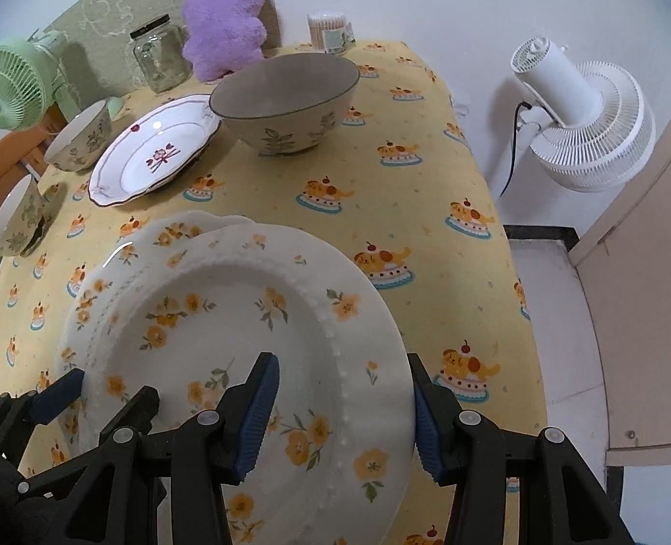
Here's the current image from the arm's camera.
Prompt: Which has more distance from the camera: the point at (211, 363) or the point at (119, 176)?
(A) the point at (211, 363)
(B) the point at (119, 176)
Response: (B)

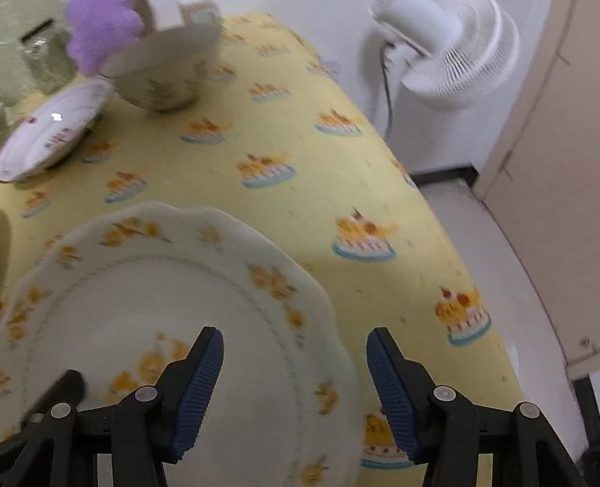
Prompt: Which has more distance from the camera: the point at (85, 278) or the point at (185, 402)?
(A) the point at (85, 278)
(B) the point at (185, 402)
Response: (A)

